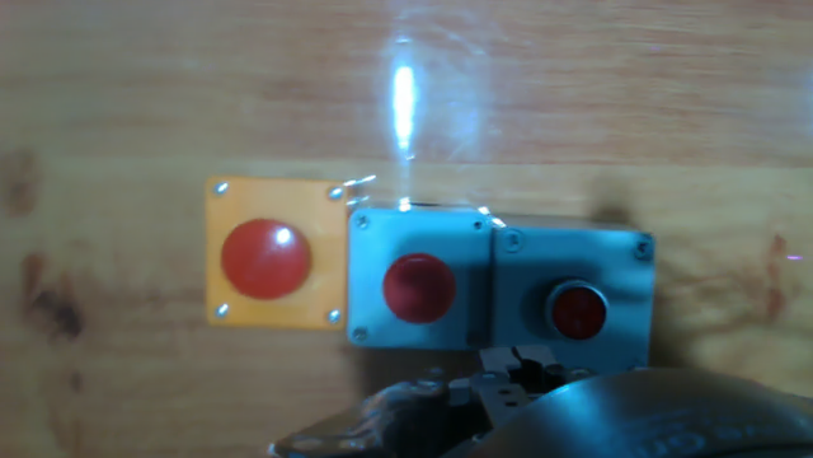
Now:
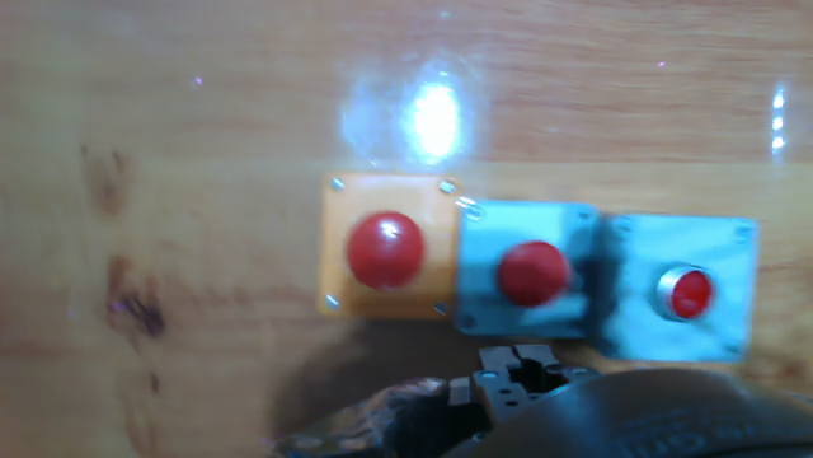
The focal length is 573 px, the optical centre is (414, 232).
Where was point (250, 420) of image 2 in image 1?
[168, 418]
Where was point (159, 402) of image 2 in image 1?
[79, 399]
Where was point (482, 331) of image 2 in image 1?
[372, 343]
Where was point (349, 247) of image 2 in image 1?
[228, 256]
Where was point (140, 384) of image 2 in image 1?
[60, 381]
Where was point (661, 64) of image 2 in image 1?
[580, 60]
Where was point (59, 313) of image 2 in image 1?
out of view
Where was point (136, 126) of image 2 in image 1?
[44, 126]
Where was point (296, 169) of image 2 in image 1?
[205, 170]
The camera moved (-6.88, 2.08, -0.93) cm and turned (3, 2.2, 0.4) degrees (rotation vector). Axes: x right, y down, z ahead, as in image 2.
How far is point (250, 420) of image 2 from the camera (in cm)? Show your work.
Same point in image 1: (168, 418)
Lens distortion: small
With the camera's turn undone = (168, 418) rotated by (-3, -2.2, -0.4) degrees = (138, 457)
Parallax in x = 138 - 250 = -112 px
Pixels from centre = 138 - 414 = -276 px
Depth = (focal length * move right - pixels from centre * move ahead) / parallax = (573 * (-6.88) - (-276) * (-0.93)) / (-112) = (-3942.24 - 256.68) / (-112) = -4198.92 / (-112) = 37.5 cm
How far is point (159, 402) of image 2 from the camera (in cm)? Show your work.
Same point in image 1: (79, 399)
Lens distortion: small
With the camera's turn undone = (79, 399) rotated by (-3, -2.2, -0.4) degrees = (44, 439)
Parallax in x = 44 - 159 = -115 px
Pixels from centre = 44 - 414 = -370 px
Depth = (focal length * move right - pixels from centre * move ahead) / parallax = (573 * (-6.88) - (-370) * (-0.93)) / (-115) = (-3942.24 - 344.1) / (-115) = -4286.34 / (-115) = 37.3 cm
